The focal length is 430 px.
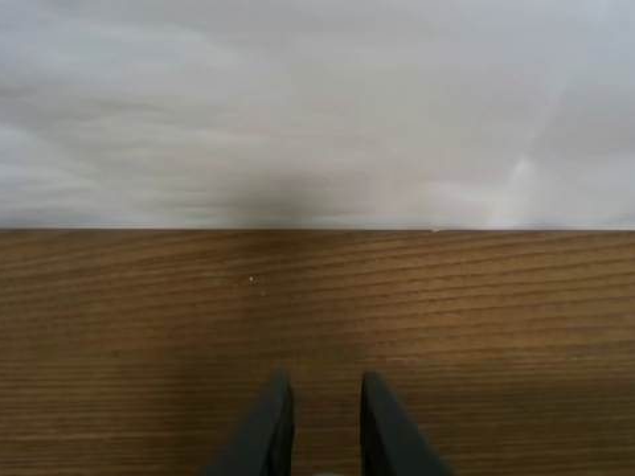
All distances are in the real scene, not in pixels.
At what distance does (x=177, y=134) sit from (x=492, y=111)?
6.34 inches

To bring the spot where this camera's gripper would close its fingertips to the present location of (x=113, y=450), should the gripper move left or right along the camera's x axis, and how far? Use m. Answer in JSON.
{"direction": "left", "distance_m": 0.097}

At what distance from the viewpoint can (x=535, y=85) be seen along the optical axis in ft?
0.658

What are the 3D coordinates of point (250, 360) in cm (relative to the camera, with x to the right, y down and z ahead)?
(-3.5, 6.4, 22.5)

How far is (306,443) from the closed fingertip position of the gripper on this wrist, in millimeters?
119

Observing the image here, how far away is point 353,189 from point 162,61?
0.402ft

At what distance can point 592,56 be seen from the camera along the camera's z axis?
0.189 meters

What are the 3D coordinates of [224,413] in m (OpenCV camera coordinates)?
(-0.045, 0.085, 0.208)

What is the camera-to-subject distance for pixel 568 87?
201 mm

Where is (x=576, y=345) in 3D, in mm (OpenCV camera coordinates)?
(140, 58, 228)

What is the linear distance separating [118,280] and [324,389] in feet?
0.456

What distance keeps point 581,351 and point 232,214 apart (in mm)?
215

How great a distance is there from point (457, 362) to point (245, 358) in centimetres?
11.1

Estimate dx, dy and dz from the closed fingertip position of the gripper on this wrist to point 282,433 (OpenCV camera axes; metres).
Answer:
(-0.009, 0.003, -0.012)

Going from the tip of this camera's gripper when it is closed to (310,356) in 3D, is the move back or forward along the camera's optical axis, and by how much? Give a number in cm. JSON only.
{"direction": "forward", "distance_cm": 13.0}

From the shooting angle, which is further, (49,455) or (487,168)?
(487,168)

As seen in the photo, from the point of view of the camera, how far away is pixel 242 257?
0.872 feet

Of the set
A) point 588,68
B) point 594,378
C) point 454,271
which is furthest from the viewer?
point 454,271

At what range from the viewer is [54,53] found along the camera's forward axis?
18.9 cm

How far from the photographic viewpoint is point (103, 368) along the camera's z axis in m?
0.224

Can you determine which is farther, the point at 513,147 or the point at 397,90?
the point at 513,147

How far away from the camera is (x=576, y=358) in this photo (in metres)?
0.223

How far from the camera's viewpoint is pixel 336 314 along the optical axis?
241 millimetres

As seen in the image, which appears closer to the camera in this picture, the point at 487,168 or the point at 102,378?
the point at 102,378

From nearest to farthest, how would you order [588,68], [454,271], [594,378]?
1. [588,68]
2. [594,378]
3. [454,271]

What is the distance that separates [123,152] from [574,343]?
26.7 cm

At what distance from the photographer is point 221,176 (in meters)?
0.249
